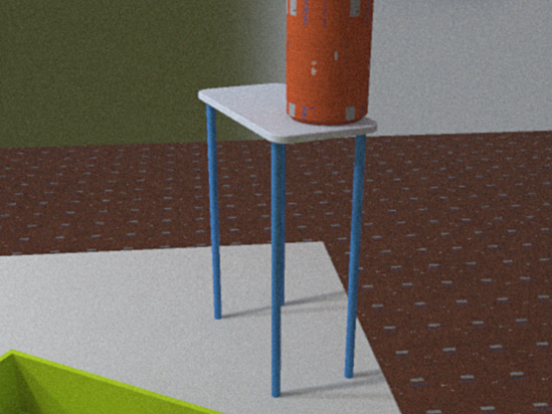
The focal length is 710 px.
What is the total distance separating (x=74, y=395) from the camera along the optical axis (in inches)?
27.36

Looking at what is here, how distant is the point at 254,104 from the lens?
2.553ft

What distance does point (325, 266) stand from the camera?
1.092 meters

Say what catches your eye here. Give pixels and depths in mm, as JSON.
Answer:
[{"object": "jar", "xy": [329, 41], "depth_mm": 653}]

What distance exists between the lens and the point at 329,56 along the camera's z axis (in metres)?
0.657

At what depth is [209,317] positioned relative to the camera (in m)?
0.943
